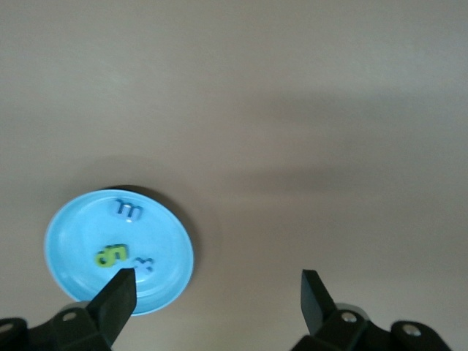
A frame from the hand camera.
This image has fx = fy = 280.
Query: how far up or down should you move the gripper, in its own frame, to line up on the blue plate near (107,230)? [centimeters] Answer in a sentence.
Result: The up/down offset of the blue plate near (107,230) from the tool axis, in the gripper's frame, is 3.2 centimeters down.
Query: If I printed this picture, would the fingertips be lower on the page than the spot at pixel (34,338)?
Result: No.
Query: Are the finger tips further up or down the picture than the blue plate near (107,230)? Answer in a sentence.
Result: In the picture, the finger tips appear further down.
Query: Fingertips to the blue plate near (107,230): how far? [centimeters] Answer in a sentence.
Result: The distance separating the blue plate near (107,230) from the fingertips is 29.1 centimeters.
